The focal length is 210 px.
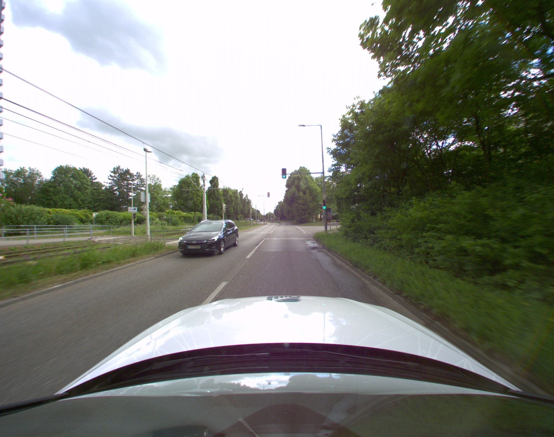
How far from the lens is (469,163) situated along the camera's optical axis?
412 inches

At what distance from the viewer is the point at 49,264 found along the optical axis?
5181 mm

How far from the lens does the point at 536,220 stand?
3.41m

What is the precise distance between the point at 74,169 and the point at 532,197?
98071 millimetres

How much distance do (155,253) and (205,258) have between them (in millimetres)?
2383

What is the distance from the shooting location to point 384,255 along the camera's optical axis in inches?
252

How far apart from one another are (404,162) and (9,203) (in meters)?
29.0

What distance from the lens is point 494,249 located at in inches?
148

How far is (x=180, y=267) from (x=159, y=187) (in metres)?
71.3

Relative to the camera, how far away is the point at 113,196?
69572 millimetres

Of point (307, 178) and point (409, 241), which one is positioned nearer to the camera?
point (409, 241)

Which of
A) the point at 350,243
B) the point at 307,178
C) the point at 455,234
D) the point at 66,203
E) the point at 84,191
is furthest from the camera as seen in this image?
the point at 84,191

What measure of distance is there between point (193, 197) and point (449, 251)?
3651 centimetres

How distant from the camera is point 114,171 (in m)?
73.9

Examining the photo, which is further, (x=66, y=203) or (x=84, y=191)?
(x=84, y=191)

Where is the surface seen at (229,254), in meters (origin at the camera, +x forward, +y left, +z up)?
(9.05, 2.26, -1.59)

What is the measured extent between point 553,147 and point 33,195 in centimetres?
10739

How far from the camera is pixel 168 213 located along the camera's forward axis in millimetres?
41475

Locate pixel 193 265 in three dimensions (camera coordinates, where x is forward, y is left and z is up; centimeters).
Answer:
(677, 286, -158)

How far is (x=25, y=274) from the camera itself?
4553 mm

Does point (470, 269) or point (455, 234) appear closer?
point (470, 269)

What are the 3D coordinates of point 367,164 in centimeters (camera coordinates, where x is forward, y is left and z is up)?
(902, -376, 226)

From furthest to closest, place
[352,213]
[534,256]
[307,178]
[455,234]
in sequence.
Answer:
[307,178] > [352,213] > [455,234] > [534,256]
